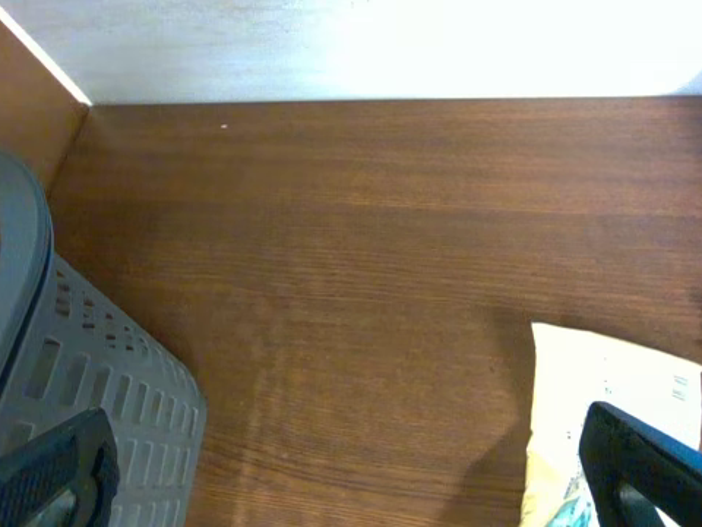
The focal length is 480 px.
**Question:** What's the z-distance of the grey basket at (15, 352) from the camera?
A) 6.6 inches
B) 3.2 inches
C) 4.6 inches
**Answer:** A)

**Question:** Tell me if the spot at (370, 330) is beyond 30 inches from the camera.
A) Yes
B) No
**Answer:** B)

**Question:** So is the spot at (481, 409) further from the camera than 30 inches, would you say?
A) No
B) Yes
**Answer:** A)

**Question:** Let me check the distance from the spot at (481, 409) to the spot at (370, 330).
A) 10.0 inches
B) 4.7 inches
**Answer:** B)

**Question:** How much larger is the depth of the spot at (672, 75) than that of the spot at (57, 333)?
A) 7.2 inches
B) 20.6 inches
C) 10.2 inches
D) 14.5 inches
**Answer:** C)

